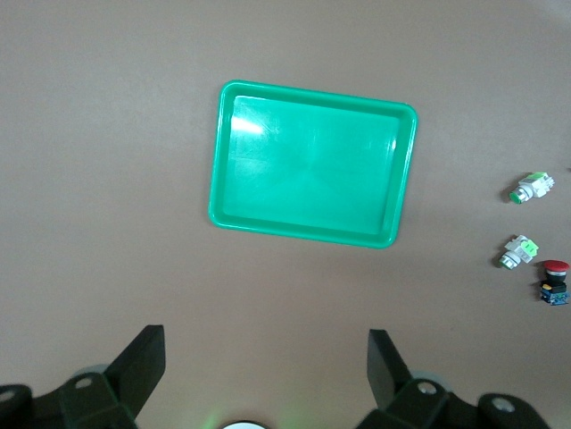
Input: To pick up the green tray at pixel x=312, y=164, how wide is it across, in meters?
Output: 0.334 m
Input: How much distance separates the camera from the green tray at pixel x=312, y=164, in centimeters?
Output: 62.0 cm
